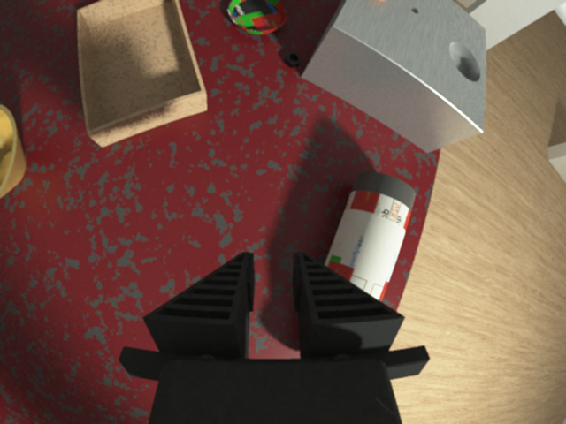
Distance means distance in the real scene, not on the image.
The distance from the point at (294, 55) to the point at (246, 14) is 2.5 inches.
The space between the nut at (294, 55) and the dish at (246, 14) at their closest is 1.0 inches.
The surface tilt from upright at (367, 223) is 51°.
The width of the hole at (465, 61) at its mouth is 1.6 inches.
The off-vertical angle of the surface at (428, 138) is 0°.
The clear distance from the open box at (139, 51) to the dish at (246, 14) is 1.6 inches.
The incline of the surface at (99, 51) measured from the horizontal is 0°.
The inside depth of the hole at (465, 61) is 0.5 inches.
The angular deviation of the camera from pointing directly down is 14°.
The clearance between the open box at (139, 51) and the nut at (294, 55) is 3.0 inches.
